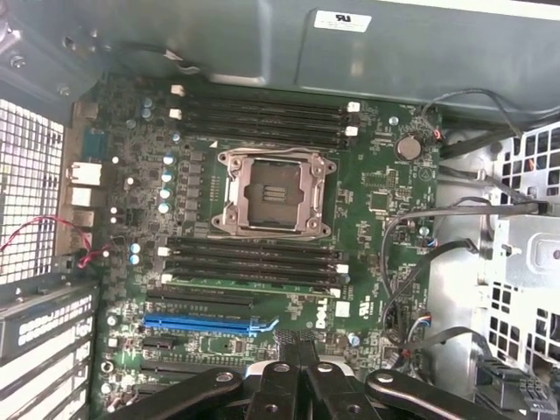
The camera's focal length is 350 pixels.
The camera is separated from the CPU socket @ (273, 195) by 30.0 cm.
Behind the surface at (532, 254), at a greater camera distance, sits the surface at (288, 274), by 7.4 cm.
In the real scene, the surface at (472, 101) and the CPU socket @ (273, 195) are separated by 18.7 cm, point to point.
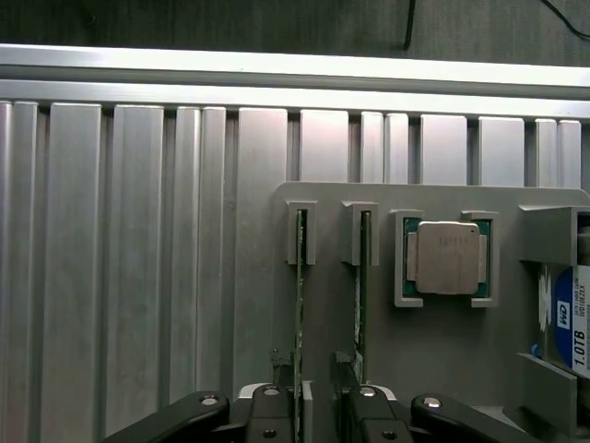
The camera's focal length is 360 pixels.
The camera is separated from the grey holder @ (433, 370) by 22.8 cm.
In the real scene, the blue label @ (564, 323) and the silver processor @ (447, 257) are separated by 7.4 cm, point to point.
